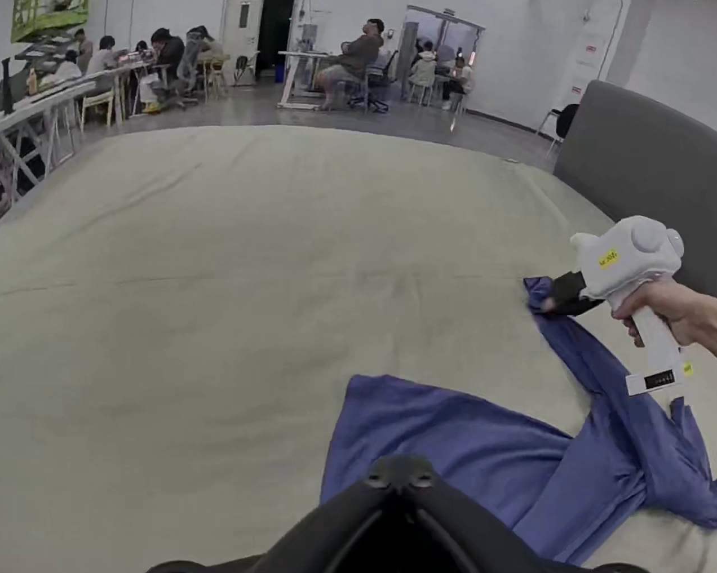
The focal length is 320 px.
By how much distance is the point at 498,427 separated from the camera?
0.940 ft

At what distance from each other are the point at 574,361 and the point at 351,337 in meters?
0.31

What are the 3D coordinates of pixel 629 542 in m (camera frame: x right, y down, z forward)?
(0.279, 0.267, 0.175)

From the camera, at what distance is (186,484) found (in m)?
0.22

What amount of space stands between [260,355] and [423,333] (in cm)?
19.4

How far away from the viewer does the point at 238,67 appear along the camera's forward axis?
5070 mm

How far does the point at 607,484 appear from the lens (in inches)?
8.87

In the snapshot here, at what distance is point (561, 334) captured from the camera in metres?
0.41

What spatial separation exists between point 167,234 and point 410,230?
1.399 feet

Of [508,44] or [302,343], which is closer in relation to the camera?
[302,343]

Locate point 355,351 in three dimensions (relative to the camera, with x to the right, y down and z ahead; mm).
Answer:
(-4, 72, 351)

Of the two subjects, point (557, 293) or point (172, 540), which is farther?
point (557, 293)

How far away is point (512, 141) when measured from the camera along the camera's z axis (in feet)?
16.40

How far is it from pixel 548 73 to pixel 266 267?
8.63 metres

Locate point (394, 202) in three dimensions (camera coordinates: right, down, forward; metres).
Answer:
(0.073, -0.178, 0.661)

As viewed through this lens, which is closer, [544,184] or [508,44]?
[544,184]

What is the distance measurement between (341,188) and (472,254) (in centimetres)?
31.6

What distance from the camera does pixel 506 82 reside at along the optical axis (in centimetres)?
592.5

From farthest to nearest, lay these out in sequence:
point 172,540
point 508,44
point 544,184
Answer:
point 508,44
point 544,184
point 172,540

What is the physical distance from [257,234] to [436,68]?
6.74 metres

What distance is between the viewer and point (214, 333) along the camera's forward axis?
1.127 ft

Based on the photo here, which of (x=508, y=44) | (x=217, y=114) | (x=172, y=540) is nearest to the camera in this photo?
(x=172, y=540)

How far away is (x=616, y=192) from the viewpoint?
3.009ft
